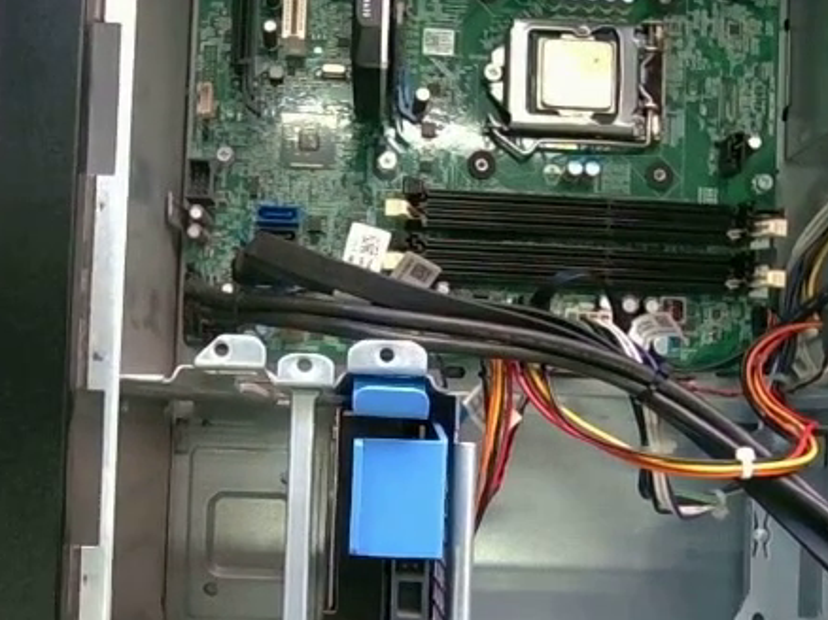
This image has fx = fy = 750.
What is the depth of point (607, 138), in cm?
30.6
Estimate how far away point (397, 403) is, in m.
0.161
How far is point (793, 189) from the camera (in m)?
0.322
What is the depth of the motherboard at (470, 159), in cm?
31.1
